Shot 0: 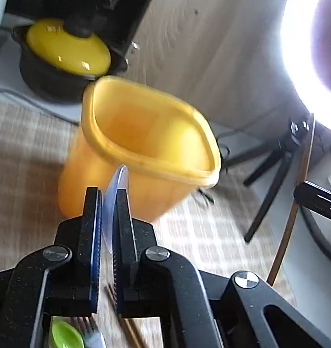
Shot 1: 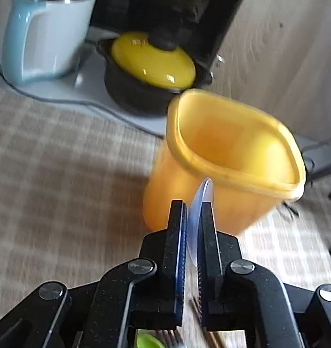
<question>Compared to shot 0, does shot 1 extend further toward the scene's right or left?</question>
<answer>left</answer>
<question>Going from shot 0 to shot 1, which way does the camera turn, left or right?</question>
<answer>left</answer>
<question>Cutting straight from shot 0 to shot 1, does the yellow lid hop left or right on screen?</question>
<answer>right</answer>
